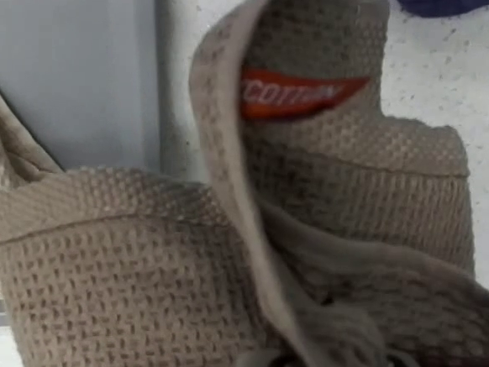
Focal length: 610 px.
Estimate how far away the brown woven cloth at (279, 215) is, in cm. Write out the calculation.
True span ≈ 12.9 cm
Endpoints: (5, 298), (465, 160)
Apparent span = √((465 - 5)² + (298 - 160)²) = 480 px
Distance = focal length × true span / apparent span = 610 × 12.9 / 480 = 16.4 cm
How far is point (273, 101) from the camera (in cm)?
15.4
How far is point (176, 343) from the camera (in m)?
0.153
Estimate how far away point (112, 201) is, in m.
0.157
